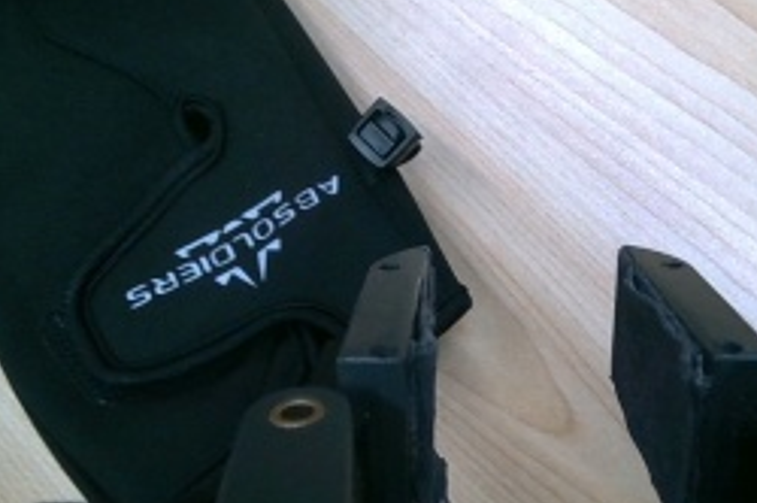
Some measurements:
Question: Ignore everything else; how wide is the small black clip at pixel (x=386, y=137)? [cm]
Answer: Roughly 1.5cm.

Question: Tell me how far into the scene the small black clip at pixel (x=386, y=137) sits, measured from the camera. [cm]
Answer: Roughly 15.2cm.

